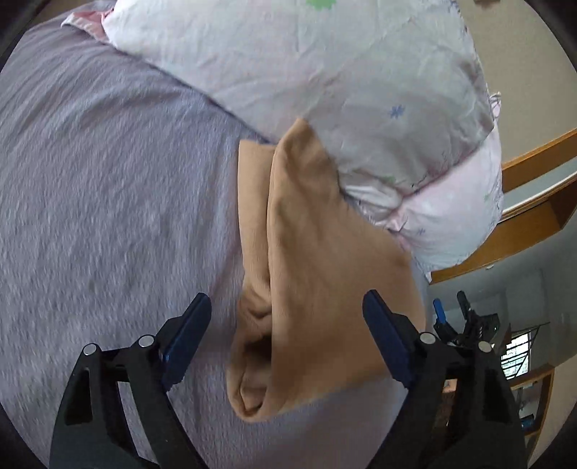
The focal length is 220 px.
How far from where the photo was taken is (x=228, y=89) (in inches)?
7.08

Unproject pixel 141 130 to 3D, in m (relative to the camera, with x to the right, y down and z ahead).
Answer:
(-0.096, -0.069, 0.112)

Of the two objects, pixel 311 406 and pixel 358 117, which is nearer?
pixel 311 406

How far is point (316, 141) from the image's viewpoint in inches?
9.21

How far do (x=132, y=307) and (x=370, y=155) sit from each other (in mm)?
298

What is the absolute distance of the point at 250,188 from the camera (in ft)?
0.540

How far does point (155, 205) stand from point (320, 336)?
145mm

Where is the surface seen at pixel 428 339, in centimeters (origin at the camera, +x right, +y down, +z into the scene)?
(5.5, 4.0, 6.7)

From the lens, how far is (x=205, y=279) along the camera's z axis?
117mm

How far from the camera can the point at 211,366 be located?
0.100 metres

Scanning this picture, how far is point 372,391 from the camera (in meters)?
0.197

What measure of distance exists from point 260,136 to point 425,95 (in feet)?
0.687

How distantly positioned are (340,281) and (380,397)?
0.553 feet

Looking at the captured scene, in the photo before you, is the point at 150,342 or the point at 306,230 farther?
the point at 306,230

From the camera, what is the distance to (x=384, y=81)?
0.178m

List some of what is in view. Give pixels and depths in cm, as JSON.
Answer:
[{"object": "lavender woven bedsheet", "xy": [108, 202], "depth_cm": 8.7}, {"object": "tan soft-knit small garment", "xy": [317, 259], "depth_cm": 19.1}]

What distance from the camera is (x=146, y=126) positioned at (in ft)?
0.378

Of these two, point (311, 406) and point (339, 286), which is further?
point (339, 286)
